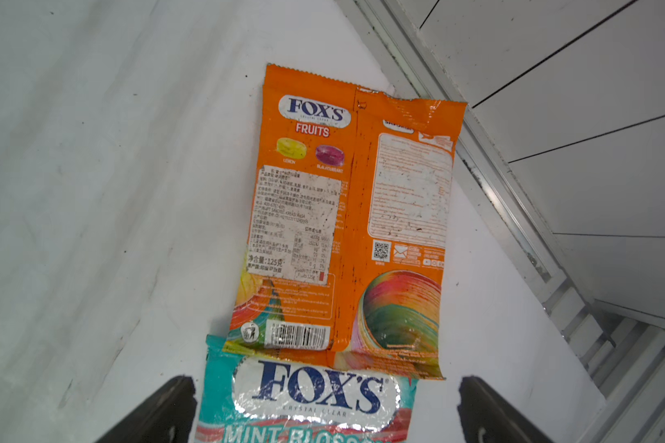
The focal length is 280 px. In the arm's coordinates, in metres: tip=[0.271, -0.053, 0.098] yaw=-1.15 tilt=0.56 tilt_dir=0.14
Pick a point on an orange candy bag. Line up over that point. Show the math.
Orange candy bag: pixel (339, 297)
Going straight down, the gripper lands at: (309, 337)
Offset right in the image: about 0.018 m
Offset up in the image: about 0.020 m
Image right, in the arm's axes = (cos(yaw), sin(yaw)) = (cos(-1.15), sin(-1.15)) = (0.408, -0.913)
Image up, in the arm's axes = (-sin(yaw), cos(yaw)) = (0.913, 0.408)
Move = offset right * image right + offset up * image up = 0.018 * (0.408, -0.913) + 0.020 * (0.913, 0.408) = (0.026, -0.008) m
New position = tip + move = (0.271, -0.053) + (0.026, -0.008) = (0.297, -0.061) m
Length of the move = sqrt(0.026^2 + (-0.008)^2) = 0.027 m
Lined up already (within 0.02 m)? 0.027 >= 0.02, so no
